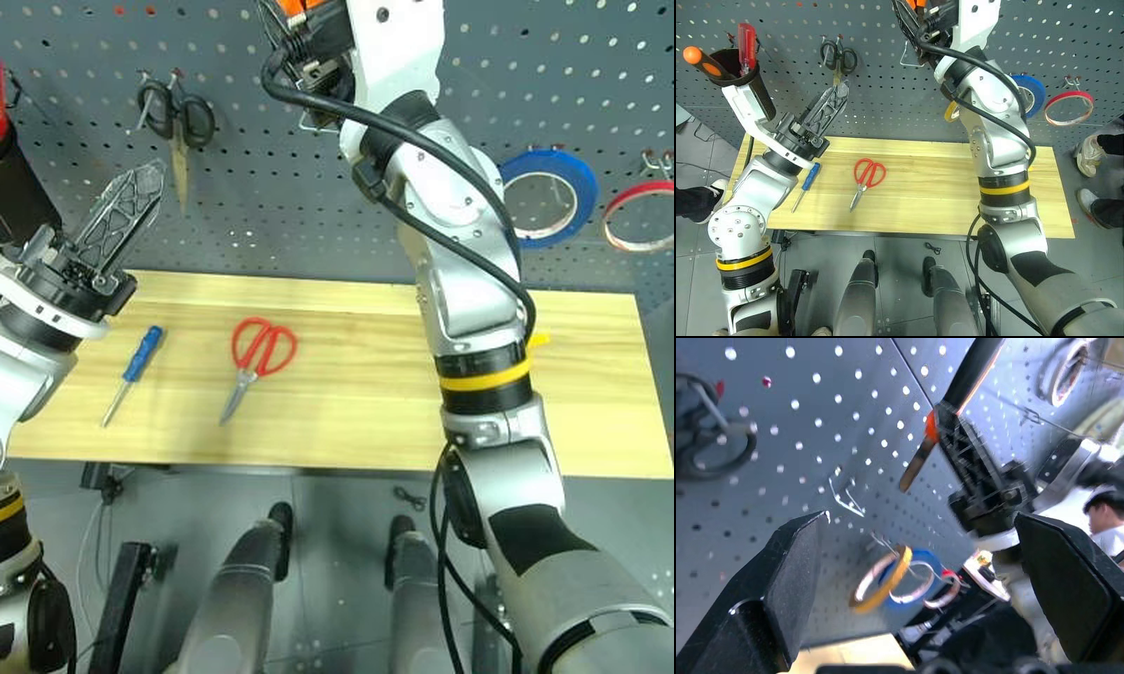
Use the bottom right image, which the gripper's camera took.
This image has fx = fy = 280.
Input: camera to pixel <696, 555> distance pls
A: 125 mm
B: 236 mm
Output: B: 236 mm
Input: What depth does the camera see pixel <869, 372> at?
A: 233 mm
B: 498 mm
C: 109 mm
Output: A: 233 mm
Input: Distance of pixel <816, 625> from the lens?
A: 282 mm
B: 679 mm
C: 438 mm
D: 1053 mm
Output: C: 438 mm
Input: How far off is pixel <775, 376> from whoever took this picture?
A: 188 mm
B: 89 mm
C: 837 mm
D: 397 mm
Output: A: 188 mm
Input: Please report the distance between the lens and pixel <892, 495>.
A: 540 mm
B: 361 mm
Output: B: 361 mm
